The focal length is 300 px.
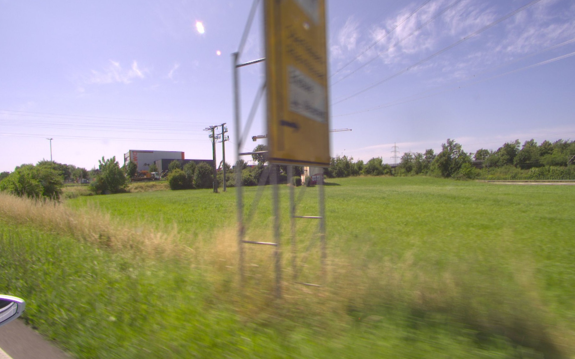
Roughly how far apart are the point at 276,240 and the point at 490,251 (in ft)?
25.7

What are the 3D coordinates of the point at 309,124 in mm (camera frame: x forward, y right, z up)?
(3956, 294, 701)

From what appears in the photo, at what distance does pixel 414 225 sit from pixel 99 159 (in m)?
85.5

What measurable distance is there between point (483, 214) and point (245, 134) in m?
20.9

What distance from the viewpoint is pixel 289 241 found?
39.5 feet

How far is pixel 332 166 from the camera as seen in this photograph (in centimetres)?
449

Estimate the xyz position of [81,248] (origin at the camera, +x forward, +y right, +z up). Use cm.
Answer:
(561, -392, -126)

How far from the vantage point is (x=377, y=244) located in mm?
12067

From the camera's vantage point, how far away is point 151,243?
6.64 m

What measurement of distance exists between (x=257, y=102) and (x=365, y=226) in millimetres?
14453

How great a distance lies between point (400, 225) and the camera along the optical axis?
53.1 ft

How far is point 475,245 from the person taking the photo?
1090cm

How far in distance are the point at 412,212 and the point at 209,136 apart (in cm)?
5043

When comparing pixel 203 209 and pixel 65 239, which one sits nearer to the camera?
pixel 65 239

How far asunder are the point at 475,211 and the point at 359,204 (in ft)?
34.2

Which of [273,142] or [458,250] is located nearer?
[273,142]

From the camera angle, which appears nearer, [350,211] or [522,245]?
[522,245]

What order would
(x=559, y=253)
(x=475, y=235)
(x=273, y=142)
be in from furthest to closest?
(x=475, y=235) > (x=559, y=253) > (x=273, y=142)

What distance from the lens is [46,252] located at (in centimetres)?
560

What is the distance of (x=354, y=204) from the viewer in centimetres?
2901

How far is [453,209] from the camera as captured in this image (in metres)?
22.4

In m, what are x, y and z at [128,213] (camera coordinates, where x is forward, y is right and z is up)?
(26.40, -14.19, -2.89)

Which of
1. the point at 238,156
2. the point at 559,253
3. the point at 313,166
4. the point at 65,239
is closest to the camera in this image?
the point at 238,156
